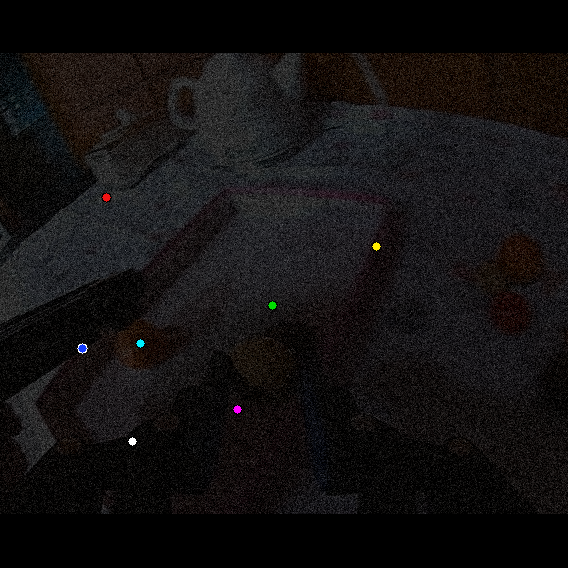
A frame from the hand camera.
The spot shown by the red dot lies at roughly 56.6 centimeters from the camera.
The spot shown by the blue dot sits 10.4 centimeters from the camera.
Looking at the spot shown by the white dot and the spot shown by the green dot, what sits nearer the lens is the spot shown by the white dot.
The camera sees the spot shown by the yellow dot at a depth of 24.3 centimeters.
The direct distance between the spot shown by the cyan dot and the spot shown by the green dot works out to 10.4 centimeters.
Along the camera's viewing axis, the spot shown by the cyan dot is 22.0 centimeters out.
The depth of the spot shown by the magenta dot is 19.6 centimeters.
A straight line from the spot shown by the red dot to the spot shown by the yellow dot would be 55.3 centimeters long.
